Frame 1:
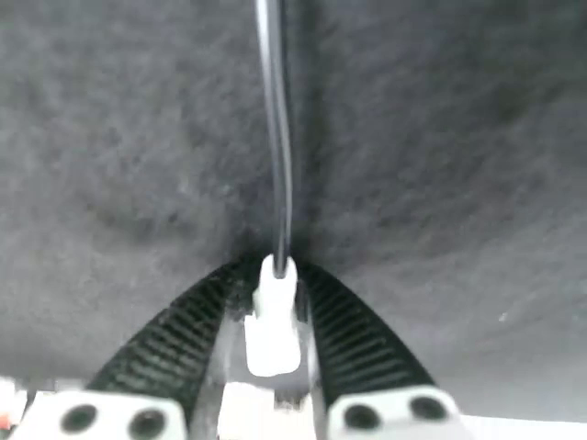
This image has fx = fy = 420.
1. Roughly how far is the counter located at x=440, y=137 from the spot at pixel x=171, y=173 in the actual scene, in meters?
0.05
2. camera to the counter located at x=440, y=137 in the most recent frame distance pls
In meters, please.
0.08
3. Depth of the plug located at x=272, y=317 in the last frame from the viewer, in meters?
0.12
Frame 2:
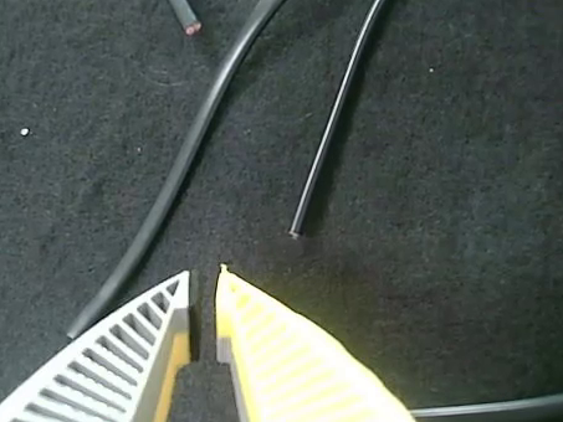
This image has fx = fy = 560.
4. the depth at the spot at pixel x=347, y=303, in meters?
0.14
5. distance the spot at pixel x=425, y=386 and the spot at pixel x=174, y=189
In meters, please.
0.08
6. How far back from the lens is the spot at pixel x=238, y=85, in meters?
0.15
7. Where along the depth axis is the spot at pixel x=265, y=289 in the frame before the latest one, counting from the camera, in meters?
0.11
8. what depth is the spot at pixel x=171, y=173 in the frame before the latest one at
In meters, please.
0.09
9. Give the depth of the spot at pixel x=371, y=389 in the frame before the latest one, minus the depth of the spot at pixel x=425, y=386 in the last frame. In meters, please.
-0.05
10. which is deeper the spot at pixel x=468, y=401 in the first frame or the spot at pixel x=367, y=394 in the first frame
spot at pixel x=468, y=401 in the first frame
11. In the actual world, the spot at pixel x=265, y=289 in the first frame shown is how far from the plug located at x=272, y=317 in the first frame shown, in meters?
0.01
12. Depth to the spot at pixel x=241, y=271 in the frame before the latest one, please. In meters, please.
0.11
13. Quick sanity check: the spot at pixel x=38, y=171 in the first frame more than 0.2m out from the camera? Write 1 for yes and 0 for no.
0
